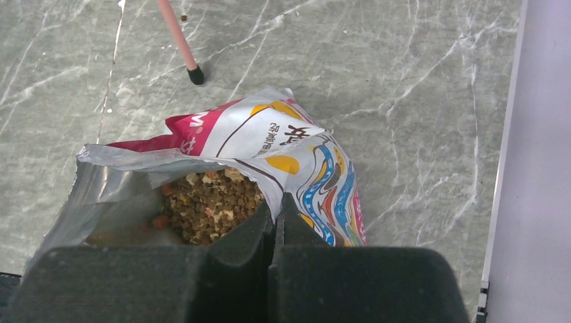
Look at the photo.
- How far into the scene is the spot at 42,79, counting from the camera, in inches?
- It's roughly 16.7 in from the lens.
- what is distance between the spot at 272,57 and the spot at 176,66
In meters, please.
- roughly 0.143 m
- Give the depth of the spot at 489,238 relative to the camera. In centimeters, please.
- It's about 43.9 cm away.
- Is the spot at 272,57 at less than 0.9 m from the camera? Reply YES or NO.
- YES
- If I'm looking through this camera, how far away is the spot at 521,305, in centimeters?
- The spot at 521,305 sits about 41.2 cm away.
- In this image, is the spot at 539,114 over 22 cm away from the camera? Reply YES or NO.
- YES
